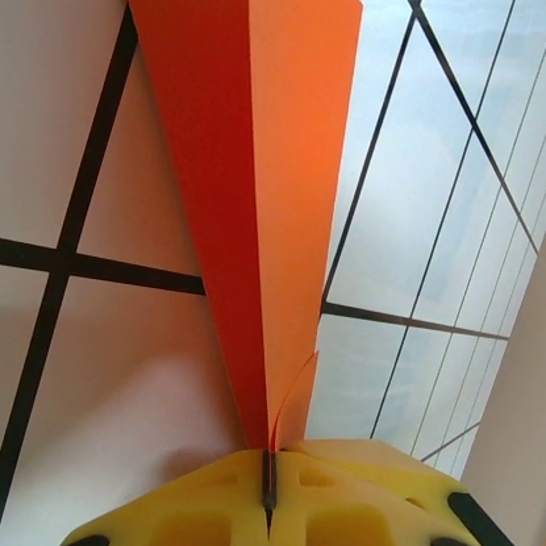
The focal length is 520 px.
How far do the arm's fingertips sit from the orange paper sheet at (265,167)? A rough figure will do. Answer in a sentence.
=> The gap from the gripper tips to the orange paper sheet at (265,167) is around 0.06 meters.
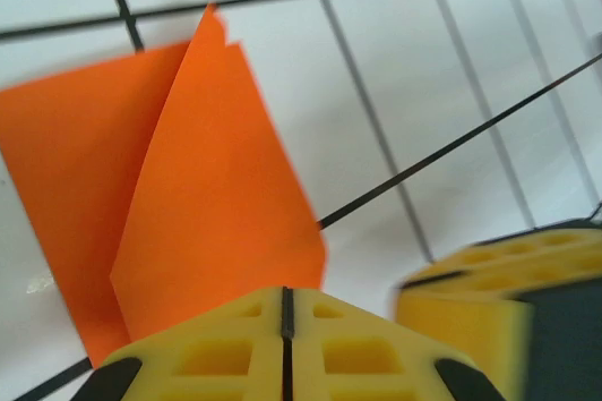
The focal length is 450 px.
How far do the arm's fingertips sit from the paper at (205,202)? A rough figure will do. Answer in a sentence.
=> The gap from the gripper tips to the paper at (205,202) is around 0.07 meters.
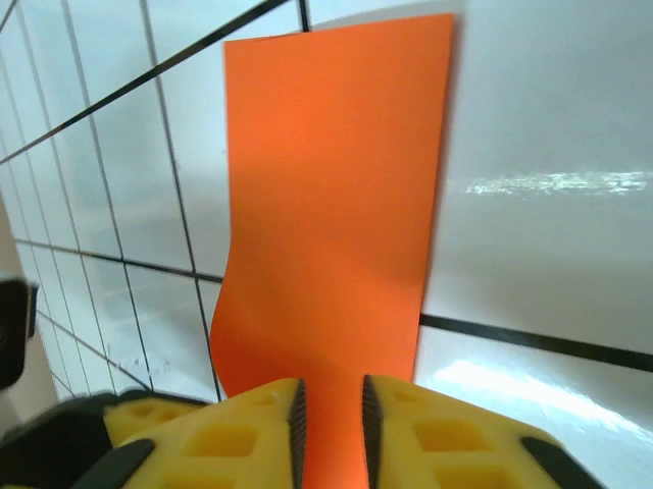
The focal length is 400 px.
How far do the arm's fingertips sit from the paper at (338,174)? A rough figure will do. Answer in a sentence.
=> The gap from the gripper tips to the paper at (338,174) is around 0.07 meters.
